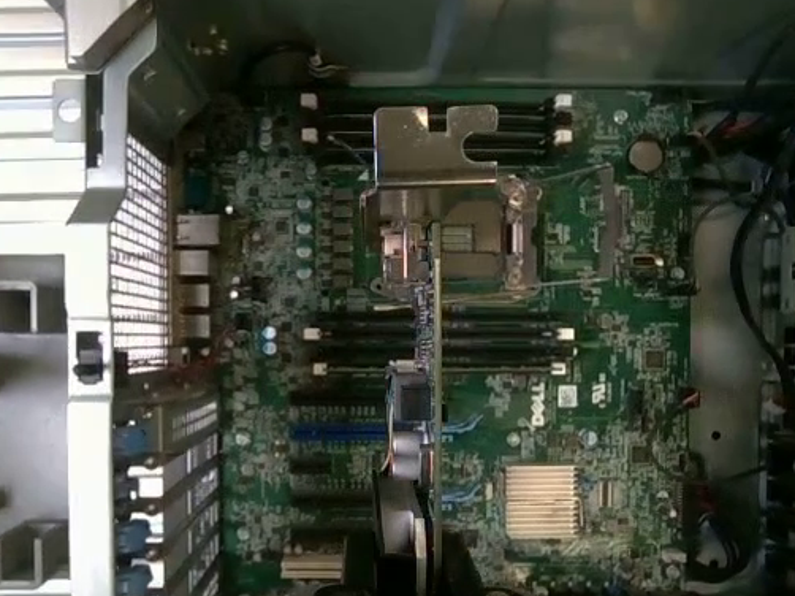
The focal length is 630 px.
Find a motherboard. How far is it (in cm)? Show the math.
Position in the image: (566, 322)
Edges: (199, 343), (687, 339)
Size in pixels = sqrt((687 - 199)**2 + (343 - 339)**2) = 488 px
Real size ~ 29.2 cm
Distance = focal length * real size / size in pixels = 630 * 29.2 / 488 = 37.7 cm
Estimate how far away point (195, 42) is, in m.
0.287
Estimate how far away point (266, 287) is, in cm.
37.7
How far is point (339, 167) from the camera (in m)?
0.374
